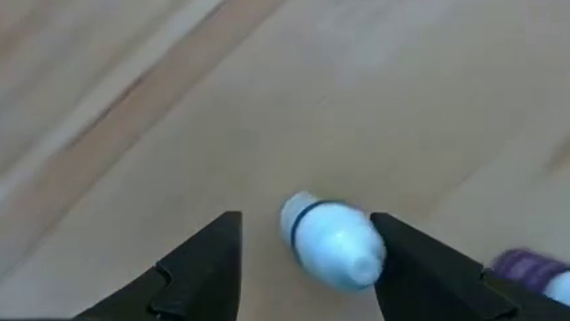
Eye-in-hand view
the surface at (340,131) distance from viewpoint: 13.0 centimeters
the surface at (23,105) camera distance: 11.7 centimeters
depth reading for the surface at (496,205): 13.9 centimeters
